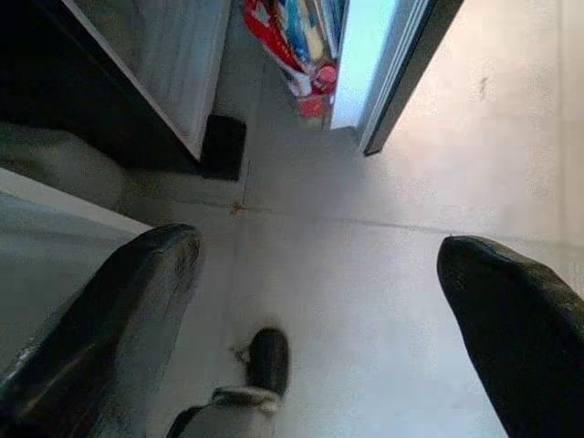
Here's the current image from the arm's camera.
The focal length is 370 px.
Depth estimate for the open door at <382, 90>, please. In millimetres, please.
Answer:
465 millimetres from the camera.
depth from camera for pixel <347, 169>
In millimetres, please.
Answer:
The camera is 680 millimetres from pixel <347, 169>.
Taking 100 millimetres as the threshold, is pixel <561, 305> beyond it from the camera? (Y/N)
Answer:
N
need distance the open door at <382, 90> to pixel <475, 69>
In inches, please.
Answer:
I'd say 14.1 inches.
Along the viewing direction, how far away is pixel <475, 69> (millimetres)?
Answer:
Around 703 millimetres.
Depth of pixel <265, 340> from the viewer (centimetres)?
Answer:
Looks like 62.0 centimetres.
